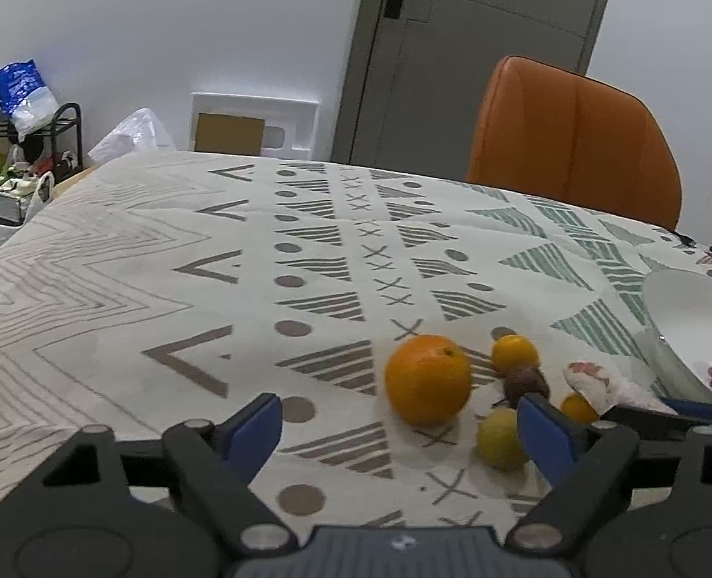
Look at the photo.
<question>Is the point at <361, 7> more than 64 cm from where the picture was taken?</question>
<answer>Yes</answer>
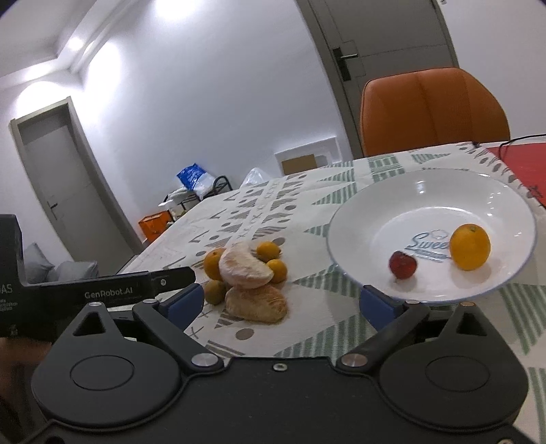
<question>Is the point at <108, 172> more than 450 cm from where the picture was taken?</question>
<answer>No</answer>
